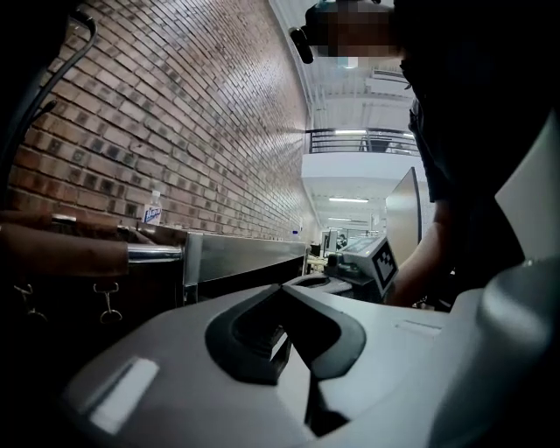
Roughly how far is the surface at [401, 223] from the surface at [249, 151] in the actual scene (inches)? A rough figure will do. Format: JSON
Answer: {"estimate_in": 65}
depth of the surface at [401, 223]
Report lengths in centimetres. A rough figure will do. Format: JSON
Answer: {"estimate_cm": 111}
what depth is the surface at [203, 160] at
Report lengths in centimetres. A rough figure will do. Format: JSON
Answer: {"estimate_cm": 64}
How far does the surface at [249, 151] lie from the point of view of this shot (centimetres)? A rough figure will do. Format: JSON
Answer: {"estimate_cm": 103}
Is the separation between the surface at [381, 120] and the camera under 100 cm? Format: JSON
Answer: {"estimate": false}
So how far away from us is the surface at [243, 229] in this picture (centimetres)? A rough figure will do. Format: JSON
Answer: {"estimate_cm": 106}
